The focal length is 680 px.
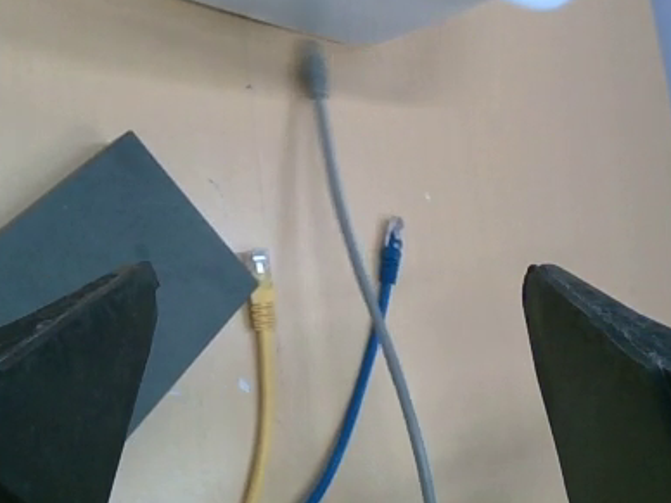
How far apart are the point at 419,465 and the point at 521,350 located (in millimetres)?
133

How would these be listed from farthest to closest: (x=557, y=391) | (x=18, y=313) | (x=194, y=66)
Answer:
(x=194, y=66), (x=18, y=313), (x=557, y=391)

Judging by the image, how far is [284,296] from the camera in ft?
1.250

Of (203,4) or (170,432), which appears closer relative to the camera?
(170,432)

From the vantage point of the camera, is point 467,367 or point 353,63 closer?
point 353,63

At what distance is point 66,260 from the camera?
28.5cm

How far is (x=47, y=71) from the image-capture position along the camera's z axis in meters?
0.313

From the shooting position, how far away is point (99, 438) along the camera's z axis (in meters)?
0.123

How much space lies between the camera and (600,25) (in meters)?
0.676

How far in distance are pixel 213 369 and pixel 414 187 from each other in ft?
0.619

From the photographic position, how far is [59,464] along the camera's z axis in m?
0.108

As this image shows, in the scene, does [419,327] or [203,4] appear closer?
[203,4]

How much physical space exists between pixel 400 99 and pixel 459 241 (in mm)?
109

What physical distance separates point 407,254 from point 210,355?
155mm

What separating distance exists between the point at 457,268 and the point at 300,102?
163mm

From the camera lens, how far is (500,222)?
51.4 centimetres

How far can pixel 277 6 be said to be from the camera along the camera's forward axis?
35.9 centimetres

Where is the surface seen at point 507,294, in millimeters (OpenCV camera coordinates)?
(130, 32, 507)

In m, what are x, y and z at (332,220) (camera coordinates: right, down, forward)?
(-0.001, -0.019, 0.410)

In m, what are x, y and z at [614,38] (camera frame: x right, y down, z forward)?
(0.298, -0.226, 0.691)

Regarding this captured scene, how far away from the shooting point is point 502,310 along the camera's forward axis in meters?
0.500

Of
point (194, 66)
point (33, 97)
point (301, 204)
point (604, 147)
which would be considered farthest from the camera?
point (604, 147)

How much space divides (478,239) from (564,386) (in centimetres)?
37.9
